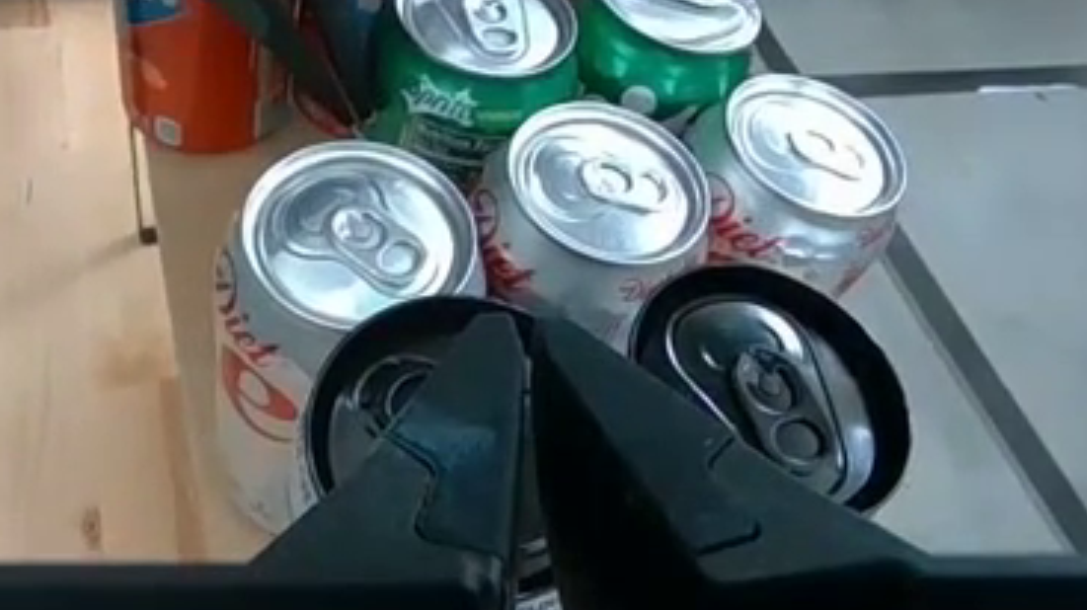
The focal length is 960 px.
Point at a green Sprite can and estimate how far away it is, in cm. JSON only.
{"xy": [481, 22], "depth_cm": 27.7}
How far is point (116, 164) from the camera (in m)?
0.553
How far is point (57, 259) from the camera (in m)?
0.506
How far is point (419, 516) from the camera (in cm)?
6.3
